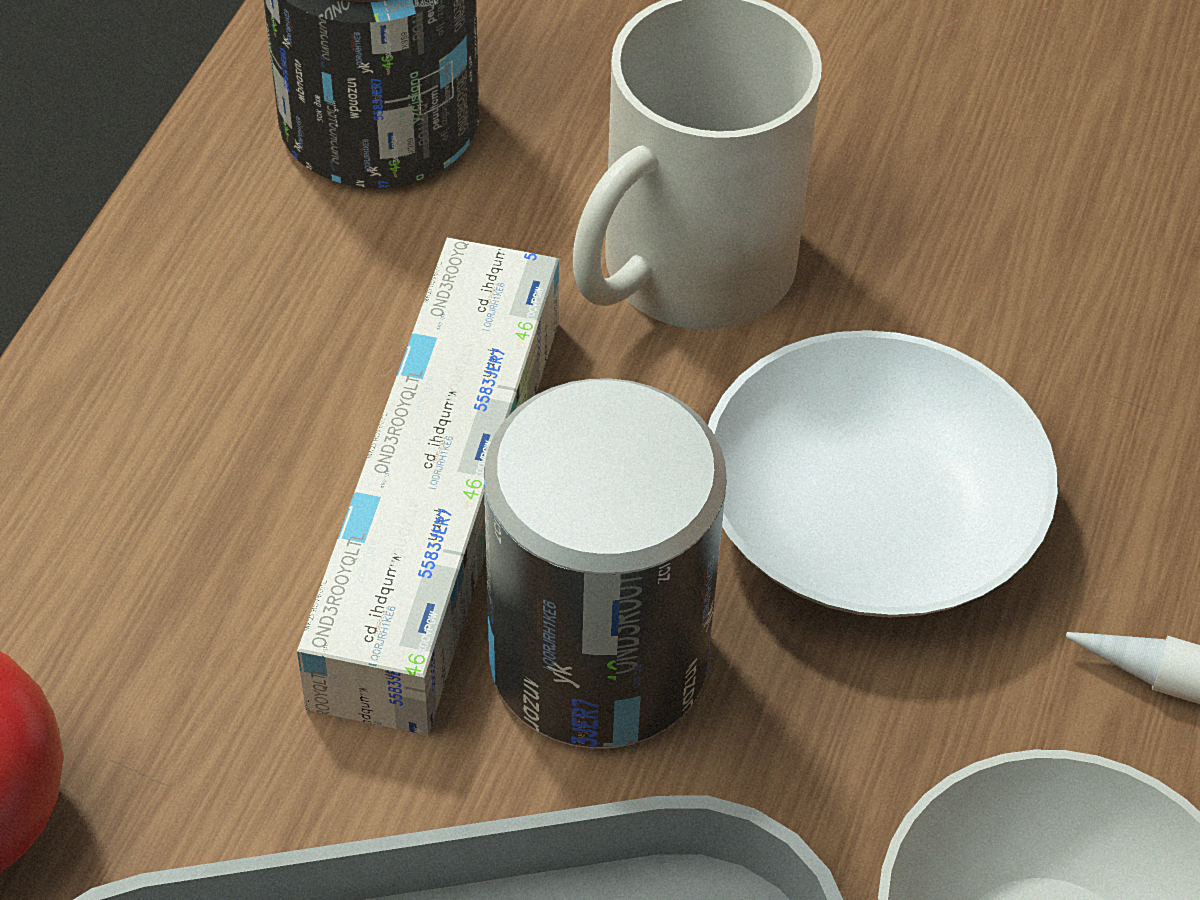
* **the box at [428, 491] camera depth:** 81.6 cm.
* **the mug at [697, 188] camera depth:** 85.2 cm.
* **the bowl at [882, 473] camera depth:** 86.7 cm.
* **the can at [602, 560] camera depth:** 71.4 cm.
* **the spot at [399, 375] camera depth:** 84.6 cm.
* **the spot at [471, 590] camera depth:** 83.1 cm.
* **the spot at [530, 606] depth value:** 74.2 cm.
